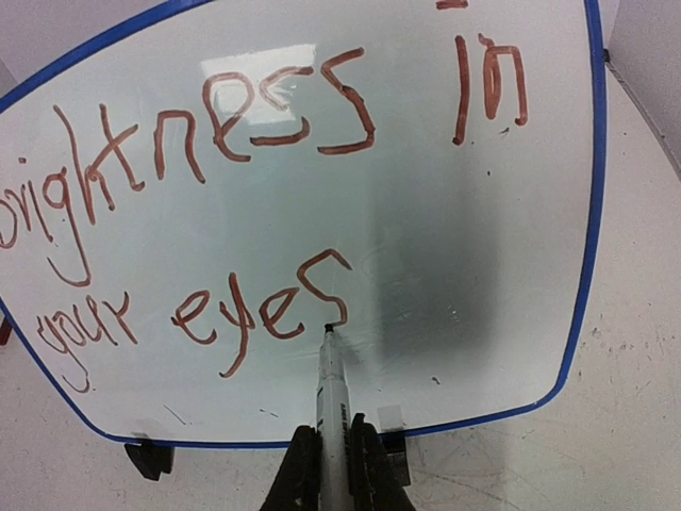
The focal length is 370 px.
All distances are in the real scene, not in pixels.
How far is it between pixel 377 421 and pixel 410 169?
12.7 centimetres

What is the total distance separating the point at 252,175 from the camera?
115mm

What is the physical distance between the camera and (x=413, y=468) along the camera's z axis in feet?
0.62

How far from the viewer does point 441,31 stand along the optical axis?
9.1cm

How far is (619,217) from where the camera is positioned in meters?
0.24

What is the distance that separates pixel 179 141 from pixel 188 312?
0.233 feet

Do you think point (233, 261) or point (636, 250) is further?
point (636, 250)

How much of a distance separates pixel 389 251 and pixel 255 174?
53 millimetres

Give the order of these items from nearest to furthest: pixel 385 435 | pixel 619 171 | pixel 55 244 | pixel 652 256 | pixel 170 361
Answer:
pixel 55 244 < pixel 170 361 < pixel 385 435 < pixel 652 256 < pixel 619 171

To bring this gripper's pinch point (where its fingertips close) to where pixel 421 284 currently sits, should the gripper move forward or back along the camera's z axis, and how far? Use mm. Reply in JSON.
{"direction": "forward", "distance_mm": 39}

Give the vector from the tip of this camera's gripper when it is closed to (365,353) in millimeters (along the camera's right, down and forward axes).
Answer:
(12, -10, 57)

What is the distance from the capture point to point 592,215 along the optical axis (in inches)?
4.53

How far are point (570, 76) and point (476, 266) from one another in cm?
7.7

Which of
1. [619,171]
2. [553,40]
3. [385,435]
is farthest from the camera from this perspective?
[619,171]

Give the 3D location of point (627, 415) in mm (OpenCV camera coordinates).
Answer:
(192, 104, 170)

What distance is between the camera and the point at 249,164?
4.48 inches

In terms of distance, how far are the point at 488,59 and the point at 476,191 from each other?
0.04 meters

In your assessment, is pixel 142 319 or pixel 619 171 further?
pixel 619 171

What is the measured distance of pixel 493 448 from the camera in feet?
0.60

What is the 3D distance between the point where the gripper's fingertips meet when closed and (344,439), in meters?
0.01

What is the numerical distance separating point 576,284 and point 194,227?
6.05 inches

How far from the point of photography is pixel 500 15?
8.6 cm

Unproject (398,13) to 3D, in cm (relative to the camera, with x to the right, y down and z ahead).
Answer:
(1.9, -7.0, 8.9)

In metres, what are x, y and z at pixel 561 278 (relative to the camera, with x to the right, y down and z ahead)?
(0.093, 0.009, 0.130)

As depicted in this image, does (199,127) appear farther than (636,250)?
No

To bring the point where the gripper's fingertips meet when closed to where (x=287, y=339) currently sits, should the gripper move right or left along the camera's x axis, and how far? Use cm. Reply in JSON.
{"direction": "left", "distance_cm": 2.1}

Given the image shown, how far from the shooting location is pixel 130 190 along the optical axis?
119 mm
